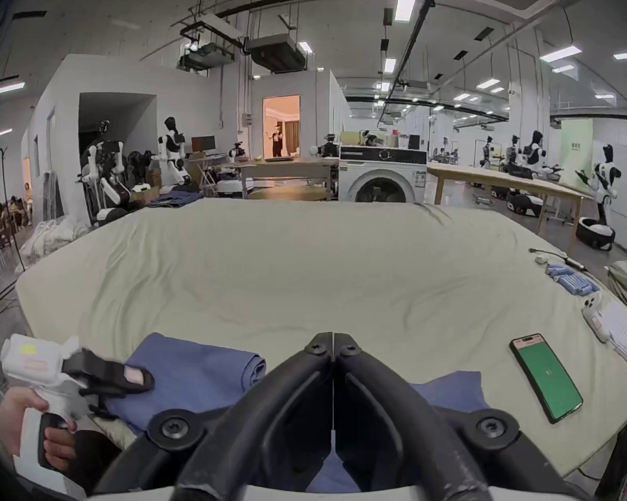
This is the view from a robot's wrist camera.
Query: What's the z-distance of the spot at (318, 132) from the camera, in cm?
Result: 579.8 cm
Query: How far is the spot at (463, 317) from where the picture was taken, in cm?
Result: 33.2 cm
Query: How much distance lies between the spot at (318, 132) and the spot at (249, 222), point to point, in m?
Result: 5.925 m
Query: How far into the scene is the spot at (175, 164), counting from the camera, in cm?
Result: 330.9 cm
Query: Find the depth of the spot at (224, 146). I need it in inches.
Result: 222.1 in
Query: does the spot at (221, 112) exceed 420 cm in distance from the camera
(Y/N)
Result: Y
